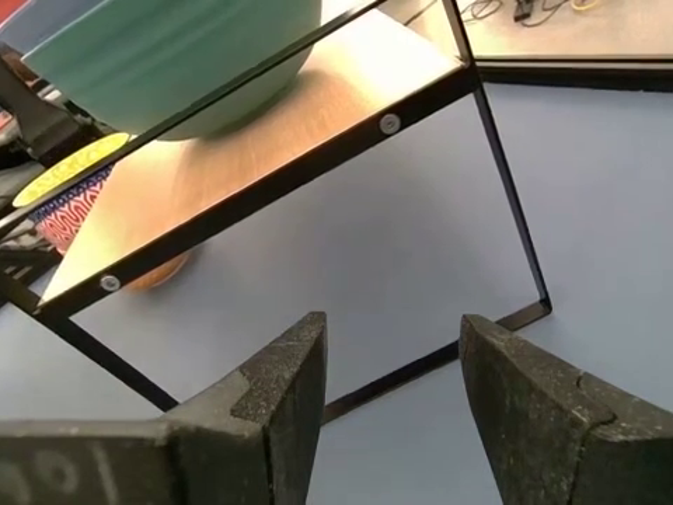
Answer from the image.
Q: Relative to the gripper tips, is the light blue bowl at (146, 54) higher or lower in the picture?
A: higher
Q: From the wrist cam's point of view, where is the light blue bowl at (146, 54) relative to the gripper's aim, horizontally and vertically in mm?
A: 93 left; 68 up
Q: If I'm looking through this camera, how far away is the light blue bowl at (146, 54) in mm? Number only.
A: 176
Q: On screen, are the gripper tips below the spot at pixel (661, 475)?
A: no
